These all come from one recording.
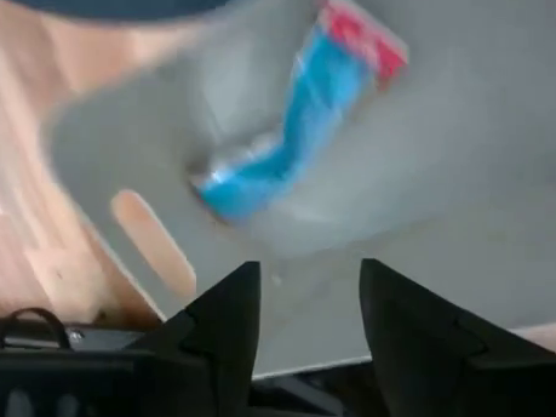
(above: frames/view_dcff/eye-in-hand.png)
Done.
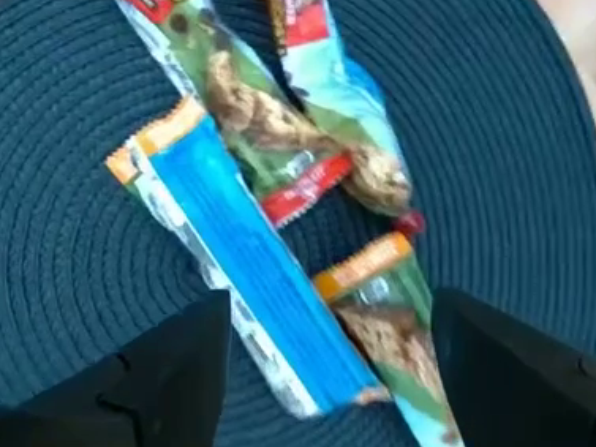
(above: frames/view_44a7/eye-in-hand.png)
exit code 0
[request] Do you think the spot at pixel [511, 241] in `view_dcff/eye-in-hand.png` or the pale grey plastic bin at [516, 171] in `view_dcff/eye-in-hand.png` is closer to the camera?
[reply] the spot at pixel [511, 241] in `view_dcff/eye-in-hand.png`
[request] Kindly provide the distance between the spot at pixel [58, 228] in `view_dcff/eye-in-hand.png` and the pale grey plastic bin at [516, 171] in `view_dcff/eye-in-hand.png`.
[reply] 11.0 inches
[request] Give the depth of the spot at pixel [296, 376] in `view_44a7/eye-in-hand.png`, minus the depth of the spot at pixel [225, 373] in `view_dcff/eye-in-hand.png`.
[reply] 4.6 inches
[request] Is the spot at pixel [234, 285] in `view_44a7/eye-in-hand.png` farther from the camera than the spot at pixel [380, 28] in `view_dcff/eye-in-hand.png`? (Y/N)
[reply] Y
